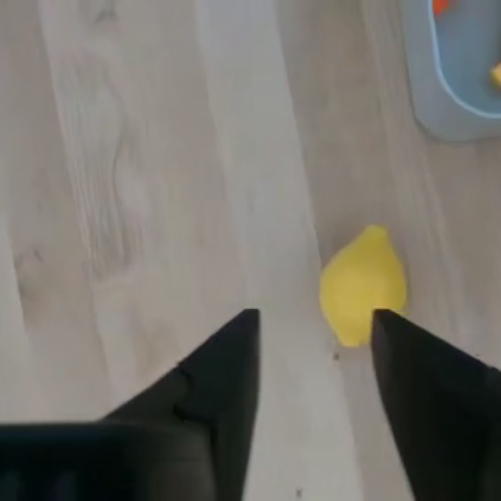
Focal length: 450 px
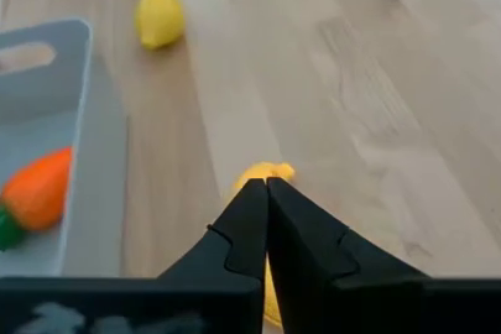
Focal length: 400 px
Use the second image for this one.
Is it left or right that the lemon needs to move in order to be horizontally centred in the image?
Right.
